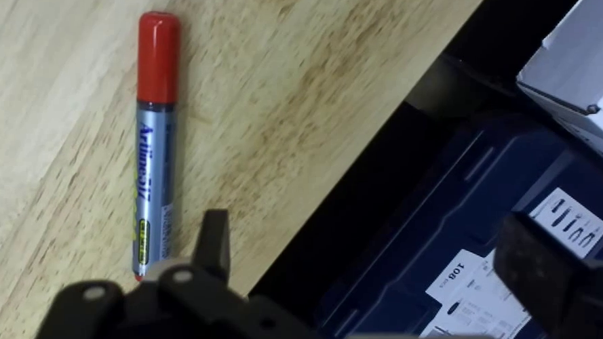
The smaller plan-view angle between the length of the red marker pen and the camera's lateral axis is 81 deg.
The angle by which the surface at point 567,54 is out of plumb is 1 deg.
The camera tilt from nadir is 26 deg.
